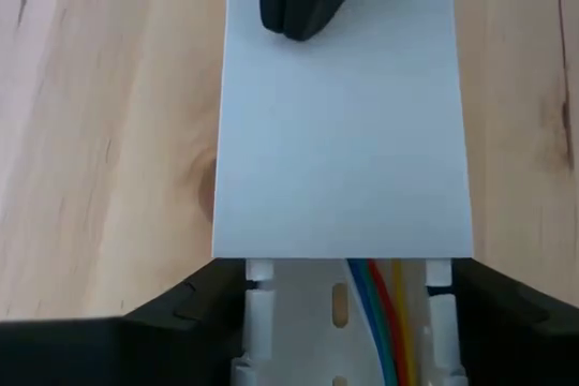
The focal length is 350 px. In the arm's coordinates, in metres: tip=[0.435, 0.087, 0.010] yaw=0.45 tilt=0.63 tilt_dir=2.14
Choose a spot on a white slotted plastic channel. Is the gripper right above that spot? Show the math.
White slotted plastic channel: at (309, 332)
Spot straight below the gripper: (343, 256)
Offset right in the image: about -0.012 m
Offset up in the image: about -0.023 m
Image right, in the arm's axes = (cos(yaw), sin(yaw)) = (cos(0.45), sin(0.45)) = (0.900, 0.435)
Image up, in the arm's axes = (-sin(yaw), cos(yaw)) = (-0.435, 0.900)
Move = offset right * image right + offset up * image up = -0.012 * (0.900, 0.435) + (-0.023) * (-0.435, 0.900) = (-0.001, -0.026) m
Target = tip + move = (0.435, 0.087) + (-0.001, -0.026) = (0.434, 0.061) m
Length of the move = sqrt((-0.001)^2 + (-0.026)^2) = 0.026 m
Lined up (within 0.02 m)? 0.026 >= 0.02, so no
